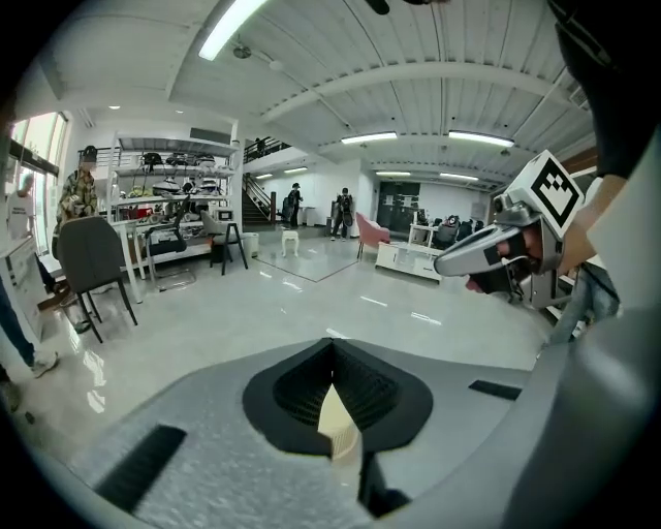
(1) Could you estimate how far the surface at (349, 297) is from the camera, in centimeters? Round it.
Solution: 152
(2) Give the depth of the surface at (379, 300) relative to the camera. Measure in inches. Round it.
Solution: 59
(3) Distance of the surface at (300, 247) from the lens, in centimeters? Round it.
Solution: 347
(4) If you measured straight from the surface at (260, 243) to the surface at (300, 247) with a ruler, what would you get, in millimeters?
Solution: 1000
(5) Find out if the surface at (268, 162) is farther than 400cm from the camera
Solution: Yes
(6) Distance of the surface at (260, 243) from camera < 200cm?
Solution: No
